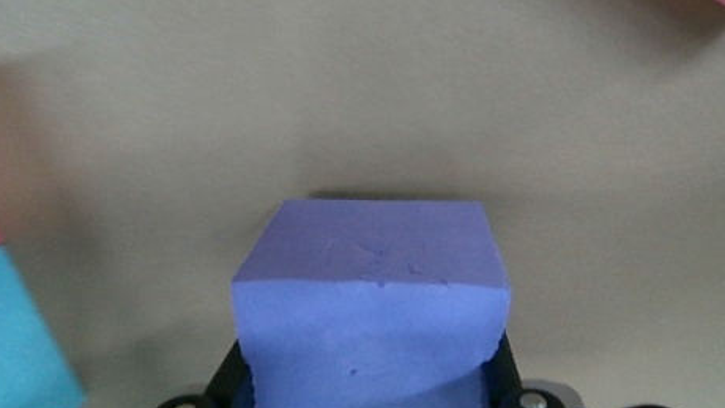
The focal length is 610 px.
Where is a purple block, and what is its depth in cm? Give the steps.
Pixel: (372, 301)
Edge pixels: (243, 351), (494, 351)
Size in the image = 494 − 243 = 251 px
True size ≈ 5.5 cm
Distance = focal length × true size / size in the image = 610 × 5.5 / 251 = 13.4 cm
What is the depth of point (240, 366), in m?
0.13
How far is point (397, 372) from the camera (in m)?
0.13
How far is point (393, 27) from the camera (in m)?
0.19
